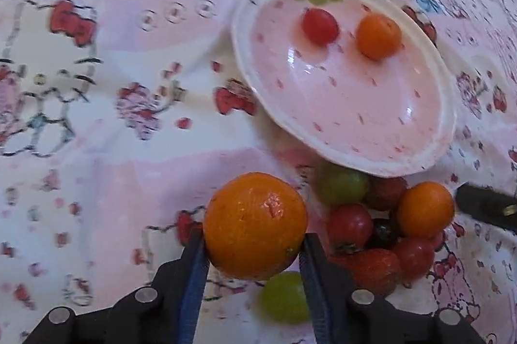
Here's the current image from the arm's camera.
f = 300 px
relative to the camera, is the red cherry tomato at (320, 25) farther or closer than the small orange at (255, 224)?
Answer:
farther
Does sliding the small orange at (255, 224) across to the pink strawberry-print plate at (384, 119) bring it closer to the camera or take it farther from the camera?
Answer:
farther
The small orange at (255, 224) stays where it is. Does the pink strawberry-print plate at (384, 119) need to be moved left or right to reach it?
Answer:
left
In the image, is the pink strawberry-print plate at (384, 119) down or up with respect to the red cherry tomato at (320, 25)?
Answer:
down
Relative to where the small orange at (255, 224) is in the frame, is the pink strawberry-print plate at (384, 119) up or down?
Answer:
up
